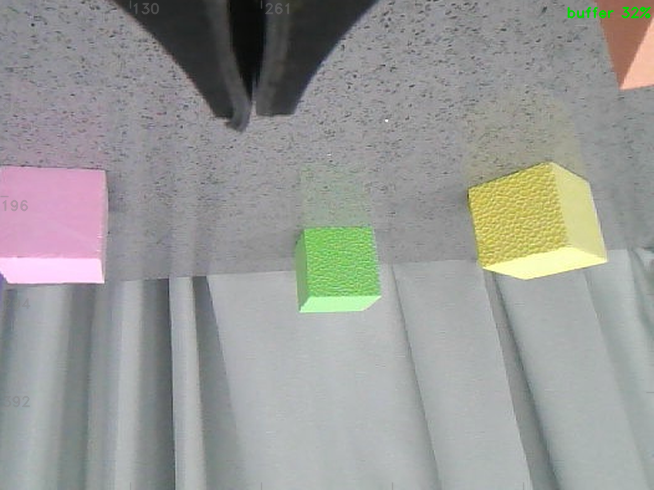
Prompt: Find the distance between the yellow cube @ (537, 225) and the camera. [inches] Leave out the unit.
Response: 15.7

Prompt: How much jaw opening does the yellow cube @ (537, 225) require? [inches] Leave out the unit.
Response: 3.2

